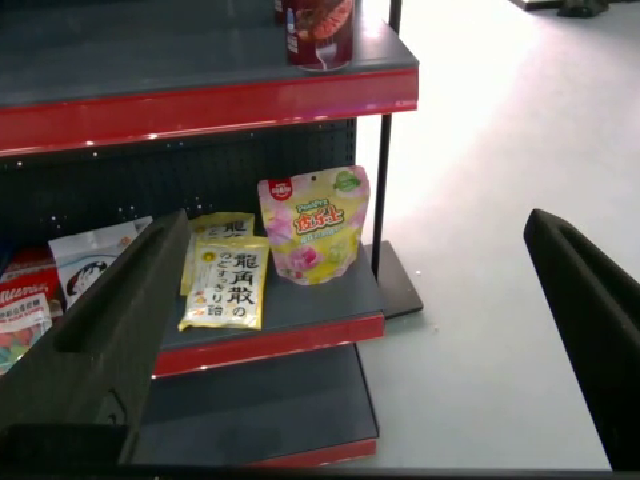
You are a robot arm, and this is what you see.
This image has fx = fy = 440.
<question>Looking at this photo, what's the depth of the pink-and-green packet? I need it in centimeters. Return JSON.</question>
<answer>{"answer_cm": 71.9}</answer>
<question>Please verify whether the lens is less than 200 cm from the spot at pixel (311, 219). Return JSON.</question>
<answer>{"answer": true}</answer>
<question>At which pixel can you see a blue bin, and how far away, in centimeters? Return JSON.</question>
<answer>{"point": null, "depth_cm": null}</answer>
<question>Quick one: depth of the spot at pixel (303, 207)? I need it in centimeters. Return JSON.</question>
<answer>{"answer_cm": 70.1}</answer>
